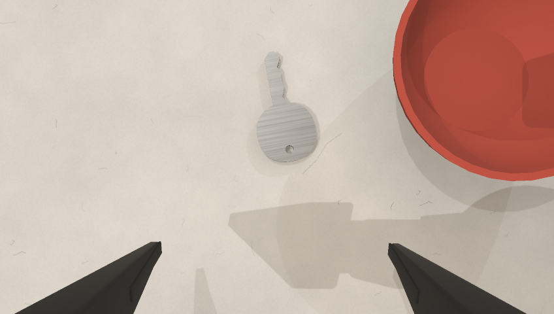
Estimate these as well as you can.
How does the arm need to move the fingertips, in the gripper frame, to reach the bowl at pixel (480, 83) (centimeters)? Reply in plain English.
To get to the bowl: 9.6 cm right, 5.8 cm up and 5.1 cm forward.
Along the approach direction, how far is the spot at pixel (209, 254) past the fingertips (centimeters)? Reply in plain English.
Around 3.1 cm to go.
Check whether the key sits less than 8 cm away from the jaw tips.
yes
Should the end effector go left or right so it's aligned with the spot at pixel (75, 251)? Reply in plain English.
Going by the photo, left.
